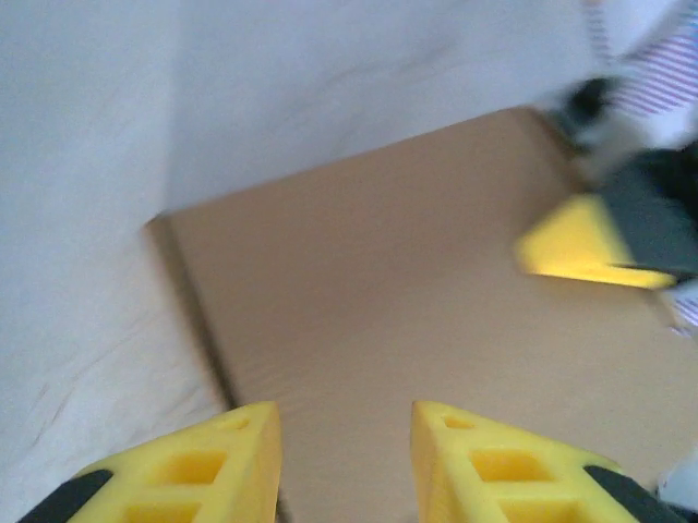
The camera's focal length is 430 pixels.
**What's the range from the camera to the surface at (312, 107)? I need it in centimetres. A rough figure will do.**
26

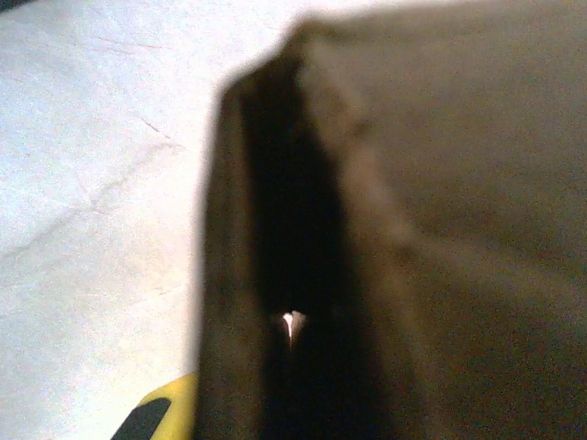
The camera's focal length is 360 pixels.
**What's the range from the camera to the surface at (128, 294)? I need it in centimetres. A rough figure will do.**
24

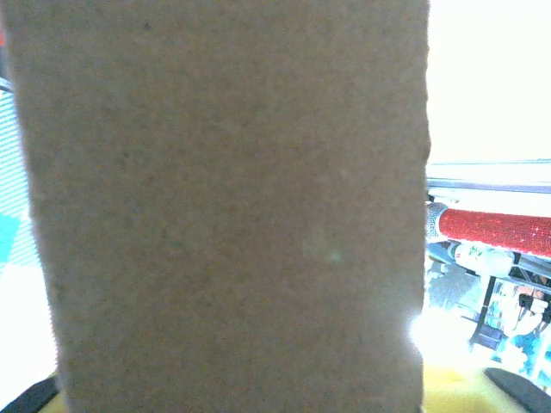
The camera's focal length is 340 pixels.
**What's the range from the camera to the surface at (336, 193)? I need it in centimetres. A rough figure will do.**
5

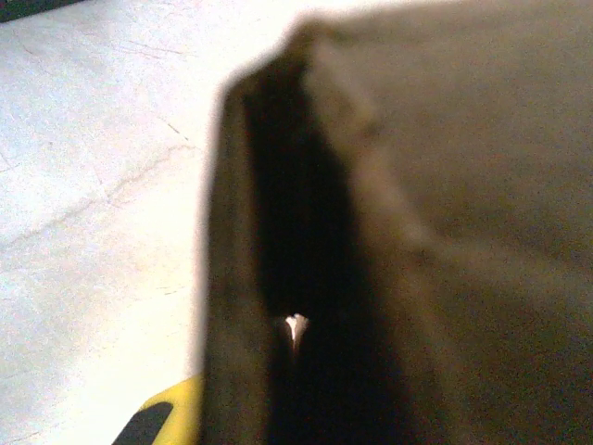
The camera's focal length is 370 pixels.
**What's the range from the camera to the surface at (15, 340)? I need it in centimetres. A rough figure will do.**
20

